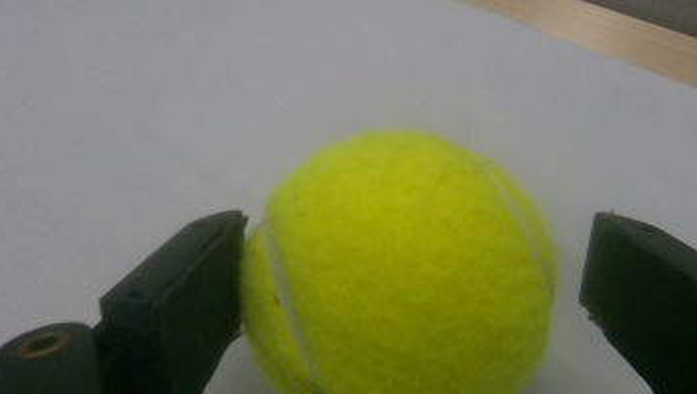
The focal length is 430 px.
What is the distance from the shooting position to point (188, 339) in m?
0.068

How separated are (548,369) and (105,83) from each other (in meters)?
0.203

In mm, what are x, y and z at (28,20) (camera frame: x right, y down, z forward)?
(-156, -86, 220)

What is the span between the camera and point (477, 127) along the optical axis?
0.178m

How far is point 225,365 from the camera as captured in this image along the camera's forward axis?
118 millimetres

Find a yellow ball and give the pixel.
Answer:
[402,284]

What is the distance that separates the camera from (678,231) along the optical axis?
147mm

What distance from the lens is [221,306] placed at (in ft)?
0.259

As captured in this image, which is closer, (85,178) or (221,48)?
(85,178)

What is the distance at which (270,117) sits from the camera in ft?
0.590

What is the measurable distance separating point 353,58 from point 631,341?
166mm

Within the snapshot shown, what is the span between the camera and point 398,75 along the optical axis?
0.198m

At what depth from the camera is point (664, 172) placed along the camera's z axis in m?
0.165

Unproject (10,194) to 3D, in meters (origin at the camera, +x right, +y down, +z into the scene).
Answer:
(-0.117, -0.001, 0.154)

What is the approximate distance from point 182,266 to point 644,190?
0.553 feet

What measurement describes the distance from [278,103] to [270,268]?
12.5cm

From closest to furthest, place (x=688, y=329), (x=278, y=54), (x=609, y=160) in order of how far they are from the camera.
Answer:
(x=688, y=329)
(x=609, y=160)
(x=278, y=54)

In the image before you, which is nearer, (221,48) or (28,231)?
(28,231)
